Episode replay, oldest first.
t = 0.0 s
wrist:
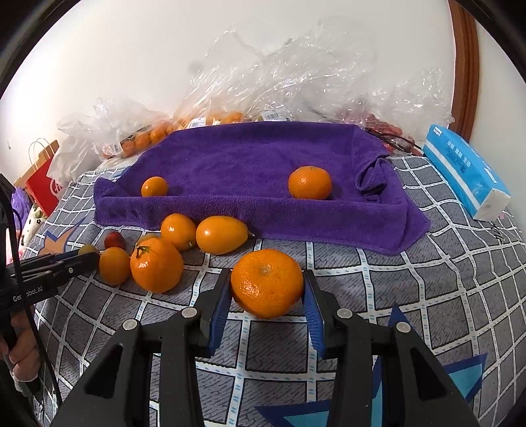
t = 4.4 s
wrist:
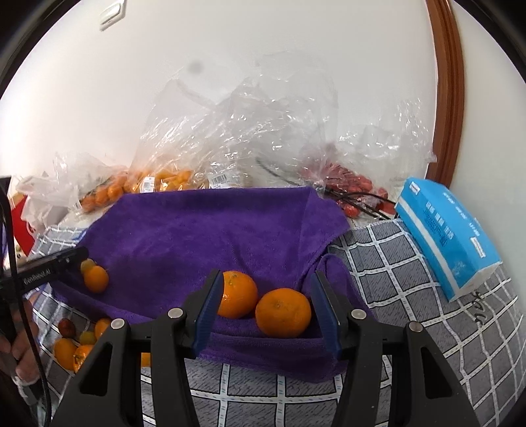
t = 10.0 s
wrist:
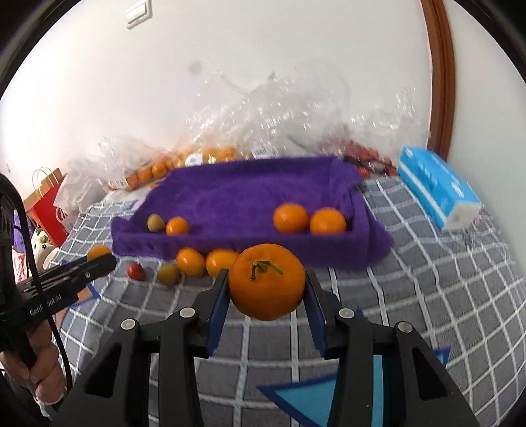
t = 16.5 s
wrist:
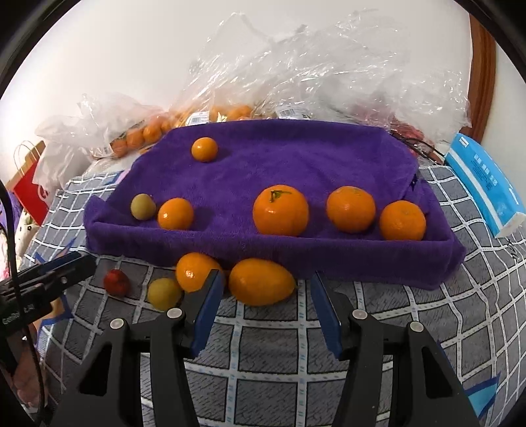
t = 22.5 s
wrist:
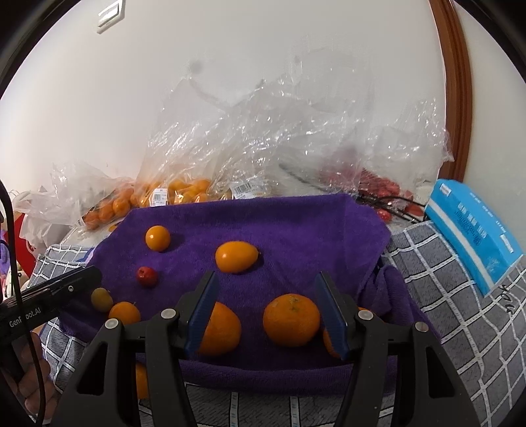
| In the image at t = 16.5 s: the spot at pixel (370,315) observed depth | 71 millimeters |
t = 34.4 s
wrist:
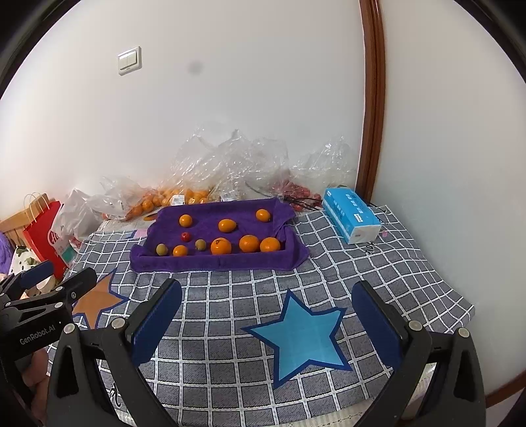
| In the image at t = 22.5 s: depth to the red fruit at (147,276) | 184 millimeters |
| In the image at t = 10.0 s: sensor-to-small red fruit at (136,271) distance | 211 millimeters |
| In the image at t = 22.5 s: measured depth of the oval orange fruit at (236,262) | 190 millimeters |
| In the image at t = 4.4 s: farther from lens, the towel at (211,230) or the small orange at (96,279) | the towel |
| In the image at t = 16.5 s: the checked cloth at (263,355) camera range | 107 millimeters |
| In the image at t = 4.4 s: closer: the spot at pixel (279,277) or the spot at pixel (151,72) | the spot at pixel (279,277) |
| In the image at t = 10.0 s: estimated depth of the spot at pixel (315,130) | 327 millimeters |
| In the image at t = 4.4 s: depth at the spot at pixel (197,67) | 297 millimeters |
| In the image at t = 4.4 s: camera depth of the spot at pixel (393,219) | 249 millimeters |
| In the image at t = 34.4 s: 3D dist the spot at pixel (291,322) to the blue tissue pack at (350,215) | 264 millimeters |
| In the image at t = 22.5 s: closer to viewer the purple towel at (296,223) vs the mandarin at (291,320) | the mandarin |
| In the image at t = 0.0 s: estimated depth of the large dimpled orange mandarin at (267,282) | 99 millimeters |
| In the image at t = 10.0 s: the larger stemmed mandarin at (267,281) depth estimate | 95 millimeters |
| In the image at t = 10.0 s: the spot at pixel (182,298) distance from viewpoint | 197 millimeters |
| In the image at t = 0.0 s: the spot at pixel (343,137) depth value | 274 millimeters |
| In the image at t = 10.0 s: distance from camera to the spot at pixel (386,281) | 174 millimeters |
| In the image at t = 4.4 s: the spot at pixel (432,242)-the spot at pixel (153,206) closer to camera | the spot at pixel (432,242) |
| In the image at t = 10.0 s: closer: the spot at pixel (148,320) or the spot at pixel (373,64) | the spot at pixel (148,320) |
